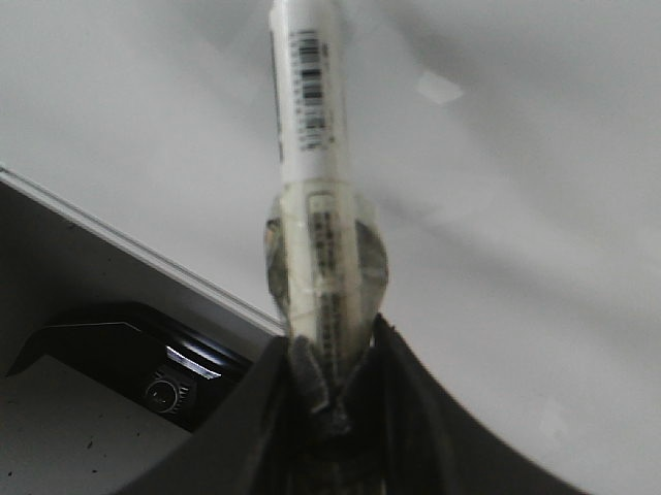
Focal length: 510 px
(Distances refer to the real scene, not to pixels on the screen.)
Query: Estimate the distance that separates point (544, 229) and point (313, 147). Answer in a sentence.
Result: The segment joining point (544, 229) and point (313, 147) has a length of 85 mm.
Query: Estimate the distance that separates point (30, 18) and point (281, 338). Answer in a sentence.
Result: The segment joining point (30, 18) and point (281, 338) has a length of 158 mm.
Query: Estimate the distance that separates point (483, 102) and point (191, 418). Answer in a sentence.
Result: The segment joining point (483, 102) and point (191, 418) has a length of 803 mm.
Query: Looking at this photo, would you say point (30, 18) is nearer to the camera than point (159, 344)? Yes or no?
Result: yes
